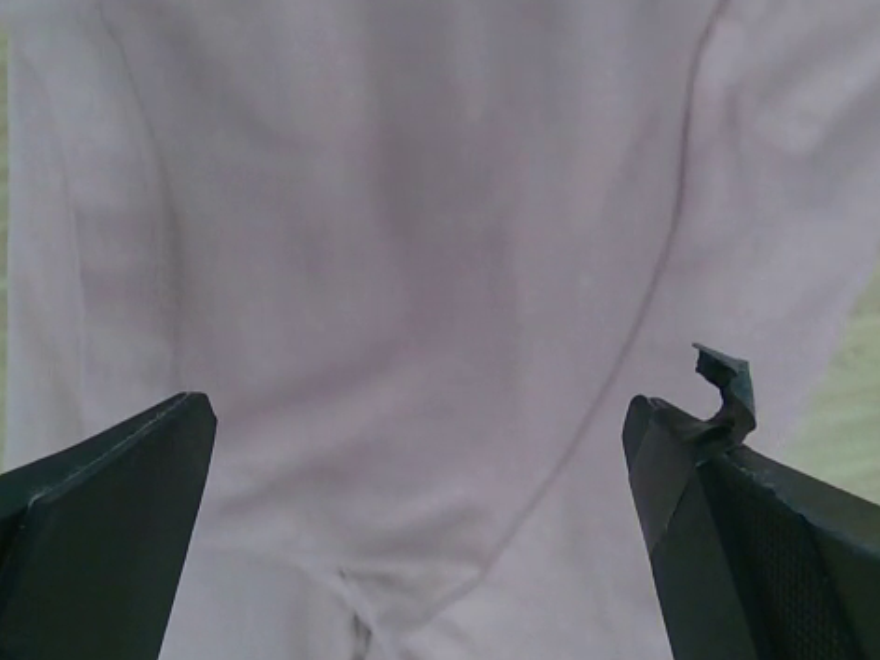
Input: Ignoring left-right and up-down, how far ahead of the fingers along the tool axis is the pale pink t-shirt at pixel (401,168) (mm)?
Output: ~86 mm
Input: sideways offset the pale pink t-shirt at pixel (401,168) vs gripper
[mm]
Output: 5 mm to the left
